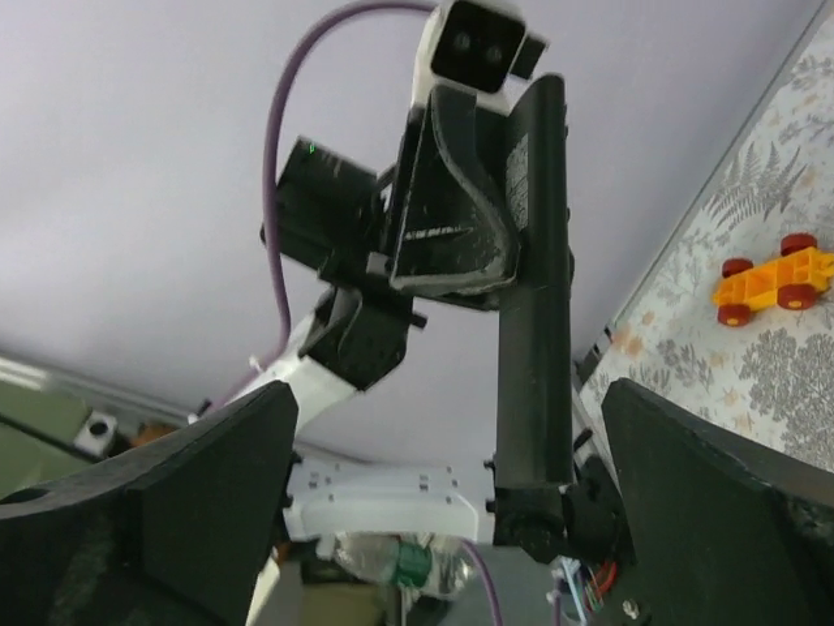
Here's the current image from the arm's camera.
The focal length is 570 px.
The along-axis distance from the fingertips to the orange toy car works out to 0.240 meters.
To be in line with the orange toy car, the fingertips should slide 0.279 meters right.
